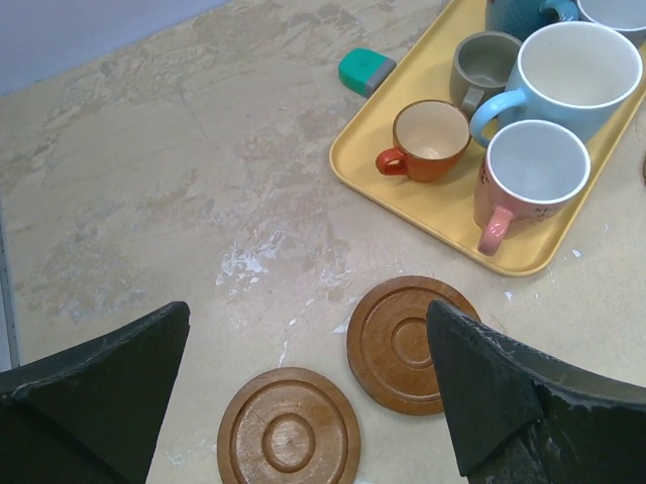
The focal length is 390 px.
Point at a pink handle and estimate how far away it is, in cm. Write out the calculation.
Location: (496, 231)
Endpoints: (483, 252), (505, 209)
Apparent size = √((505 − 483)² + (252 − 209)²) = 48 px
Actual size ≈ 3.4 cm
Distance = focal length × actual size / apparent size = 390 × 3.4 / 48 = 27.6 cm
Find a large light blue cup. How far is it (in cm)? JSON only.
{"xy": [575, 77], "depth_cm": 30.5}
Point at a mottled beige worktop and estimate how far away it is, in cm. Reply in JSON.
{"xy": [151, 182], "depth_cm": 40.7}
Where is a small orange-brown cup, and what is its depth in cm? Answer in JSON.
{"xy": [429, 141], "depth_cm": 33.6}
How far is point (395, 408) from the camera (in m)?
0.296
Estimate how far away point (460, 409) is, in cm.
11.3
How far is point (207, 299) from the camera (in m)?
0.353
